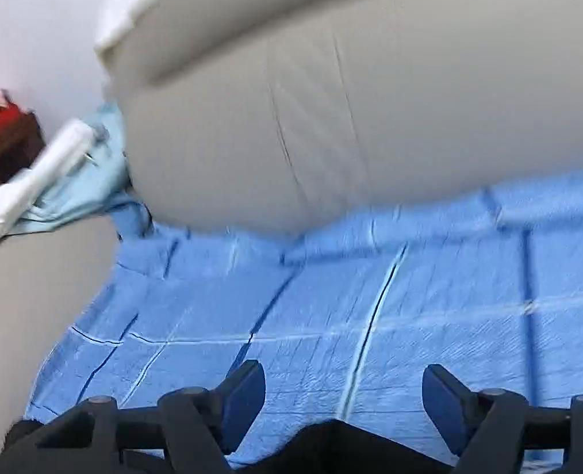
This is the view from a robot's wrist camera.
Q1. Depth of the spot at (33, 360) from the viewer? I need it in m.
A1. The camera is 0.438m from the spot at (33, 360).

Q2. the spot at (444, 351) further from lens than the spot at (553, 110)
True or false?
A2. false

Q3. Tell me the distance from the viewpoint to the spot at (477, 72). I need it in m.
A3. I'd say 0.336m.

